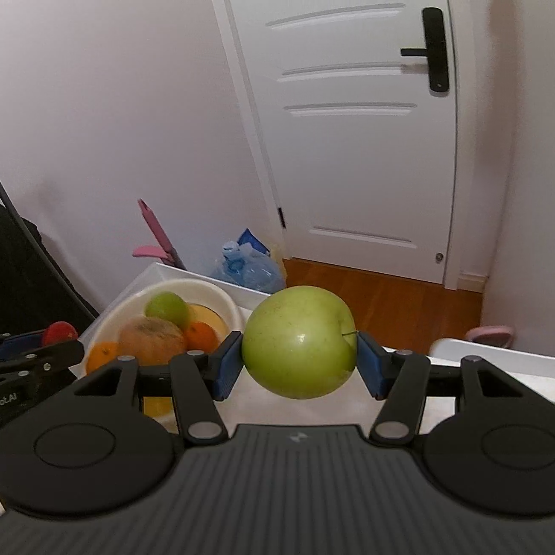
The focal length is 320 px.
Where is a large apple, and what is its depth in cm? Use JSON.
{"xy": [298, 349], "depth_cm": 11.1}
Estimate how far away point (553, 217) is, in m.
0.411
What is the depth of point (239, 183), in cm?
128.3
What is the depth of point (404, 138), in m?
0.985
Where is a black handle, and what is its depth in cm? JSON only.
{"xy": [433, 24], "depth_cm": 66.6}
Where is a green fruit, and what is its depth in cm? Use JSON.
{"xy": [168, 307], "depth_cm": 33.8}
